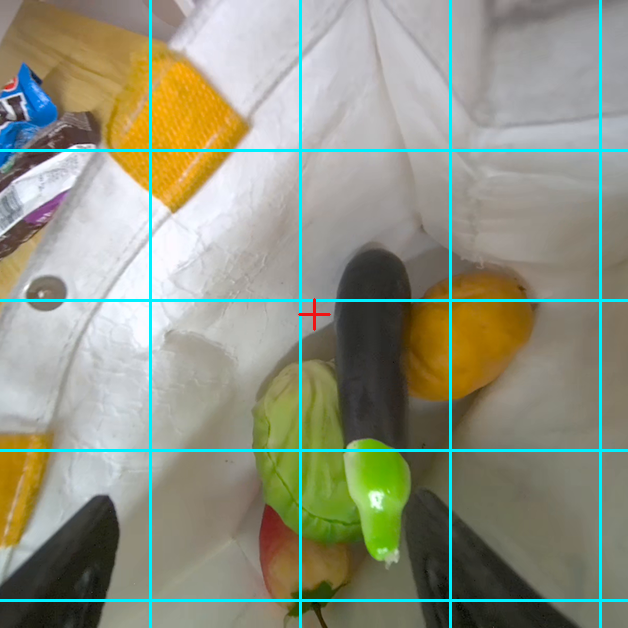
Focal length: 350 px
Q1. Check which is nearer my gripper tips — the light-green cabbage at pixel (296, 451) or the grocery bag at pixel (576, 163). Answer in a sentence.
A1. If you compare the light-green cabbage at pixel (296, 451) and the grocery bag at pixel (576, 163), the one nearest the gripper jaws is the light-green cabbage.

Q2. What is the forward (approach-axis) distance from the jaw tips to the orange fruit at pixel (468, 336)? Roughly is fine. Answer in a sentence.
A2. Ignoring sideways offset, the orange fruit at pixel (468, 336) is ahead of the fingertips along the gripper's pointing direction by 10 centimeters.

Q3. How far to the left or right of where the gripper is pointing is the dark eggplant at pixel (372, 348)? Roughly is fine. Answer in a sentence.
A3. Seen from the wrist camera, the dark eggplant at pixel (372, 348) is offset from the fingertips by 6 centimeters right.

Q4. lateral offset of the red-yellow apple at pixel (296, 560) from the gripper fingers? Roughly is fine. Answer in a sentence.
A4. Relative to the jaws, the side-to-side position of the red-yellow apple at pixel (296, 560) is 2 centimeters right.

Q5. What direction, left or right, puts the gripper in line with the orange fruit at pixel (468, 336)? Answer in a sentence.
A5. Horizontally, the orange fruit at pixel (468, 336) is offset from the gripper to the right.

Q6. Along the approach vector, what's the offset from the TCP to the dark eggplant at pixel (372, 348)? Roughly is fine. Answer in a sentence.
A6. Looking down the gripper's axis, the fingertips are behind the dark eggplant at pixel (372, 348) by 9 centimeters.

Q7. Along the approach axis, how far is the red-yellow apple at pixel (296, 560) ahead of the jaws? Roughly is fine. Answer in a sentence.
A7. The axial distance from the jaws to the red-yellow apple at pixel (296, 560) is 6 centimeters.

